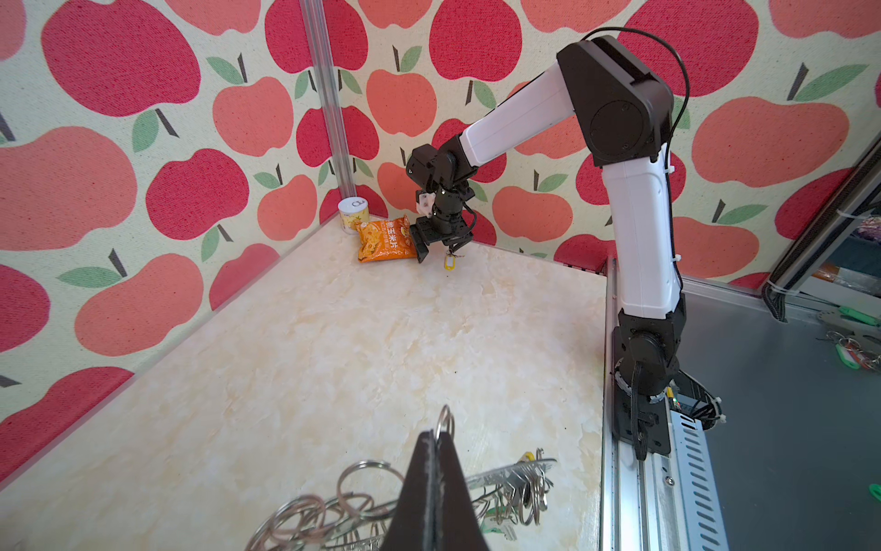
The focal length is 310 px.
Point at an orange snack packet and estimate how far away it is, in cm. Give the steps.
Location: (387, 242)
Endpoints: (384, 220), (388, 259)
Size in pixels = √((388 - 384)² + (259 - 220)²) = 39 px
Real size ≈ 9.8 cm
Depth = focal length × real size / size in pixels = 310 × 9.8 / 39 = 77.9 cm
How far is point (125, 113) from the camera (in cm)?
46.4
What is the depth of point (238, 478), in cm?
40.4
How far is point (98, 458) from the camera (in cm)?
42.4
